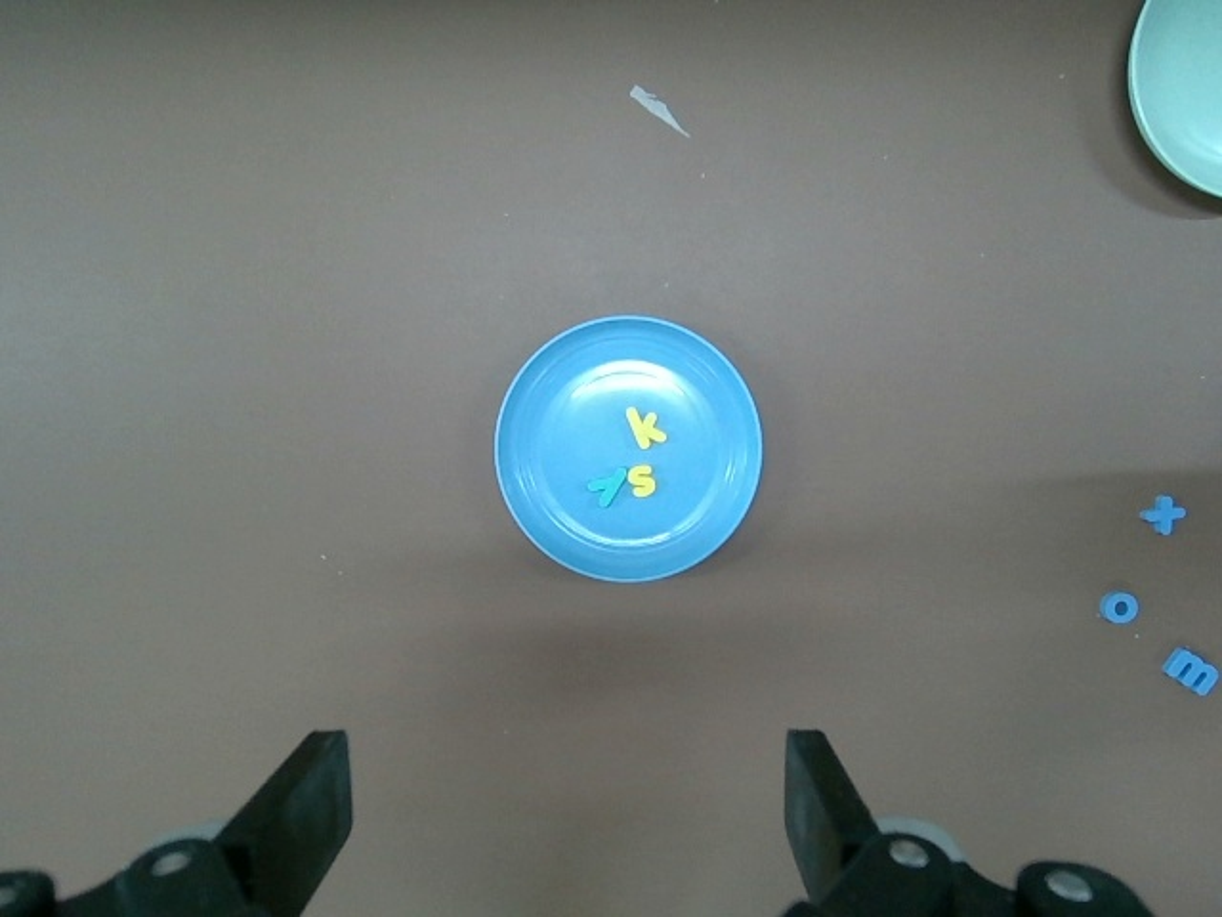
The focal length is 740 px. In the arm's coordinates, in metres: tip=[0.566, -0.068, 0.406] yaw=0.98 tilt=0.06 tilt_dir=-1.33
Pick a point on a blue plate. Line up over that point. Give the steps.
Blue plate: at (631, 440)
Where the gripper would land: (624, 479)
Gap right in the image ~ 0.005 m
Gap up in the image ~ 0.029 m
Image right, in the arm's axes = (cos(yaw), sin(yaw)) = (cos(0.98), sin(0.98)) = (0.557, 0.830)
Image up, in the arm's axes = (-sin(yaw), cos(yaw)) = (-0.830, 0.557)
Move = gap right * image right + gap up * image up = 0.005 * (0.557, 0.830) + 0.029 * (-0.830, 0.557) = (-0.021, 0.020) m
Target = tip + move = (0.566, -0.068) + (-0.021, 0.020) = (0.545, -0.048) m
Length of the move = sqrt((-0.021)**2 + 0.020**2) = 0.029 m
Lined up before moving (within 0.02 m)? 0.029 >= 0.02, so no
